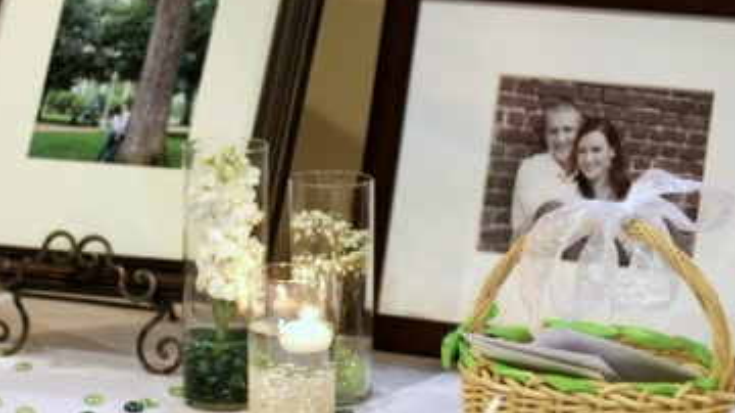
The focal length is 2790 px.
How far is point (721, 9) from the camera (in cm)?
246.1
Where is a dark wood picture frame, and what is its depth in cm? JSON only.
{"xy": [621, 3], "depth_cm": 249.1}
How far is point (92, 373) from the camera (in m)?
2.495
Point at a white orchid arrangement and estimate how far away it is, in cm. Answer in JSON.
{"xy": [225, 230], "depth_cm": 237.9}
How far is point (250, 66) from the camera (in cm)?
255.8
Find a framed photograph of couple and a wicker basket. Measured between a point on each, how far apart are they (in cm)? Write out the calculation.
Framed photograph of couple: at (633, 119), depth ≈ 246.6 cm
Wicker basket: at (613, 403), depth ≈ 215.0 cm
Difference in the image plane ≈ 23.2 cm
Depth difference = 246.6 − 215.0 = 31.6 cm
Total distance = √(difference in the image plane² + depth difference²) = √(23.2² + 31.6²) = 39.2 cm
